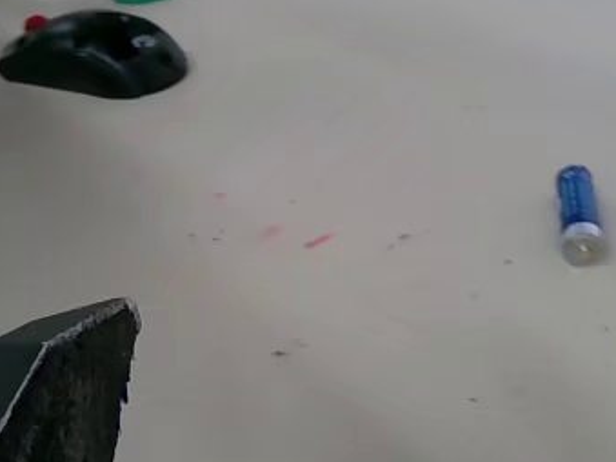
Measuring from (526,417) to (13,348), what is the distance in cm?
15.7

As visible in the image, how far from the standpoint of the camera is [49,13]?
0.51 m

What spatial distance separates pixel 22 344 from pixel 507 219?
23.1 centimetres

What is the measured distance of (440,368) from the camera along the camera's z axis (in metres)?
0.22

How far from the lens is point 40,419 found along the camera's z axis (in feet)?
0.22

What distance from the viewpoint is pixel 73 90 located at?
40.7 cm

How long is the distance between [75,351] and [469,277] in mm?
191

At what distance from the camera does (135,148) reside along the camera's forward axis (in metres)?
0.35

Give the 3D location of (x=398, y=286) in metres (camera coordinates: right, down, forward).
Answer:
(0.032, 0.019, 0.250)

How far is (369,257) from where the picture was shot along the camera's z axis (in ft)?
0.87

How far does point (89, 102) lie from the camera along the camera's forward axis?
1.302 feet

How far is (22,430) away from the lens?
0.06 m

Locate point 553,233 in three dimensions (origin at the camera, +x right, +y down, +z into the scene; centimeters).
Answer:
(9.2, 0.1, 26.6)

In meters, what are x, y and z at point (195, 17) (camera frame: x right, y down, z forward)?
(-0.076, -0.144, 0.490)

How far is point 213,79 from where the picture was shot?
1.345 ft

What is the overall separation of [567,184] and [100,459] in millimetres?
222
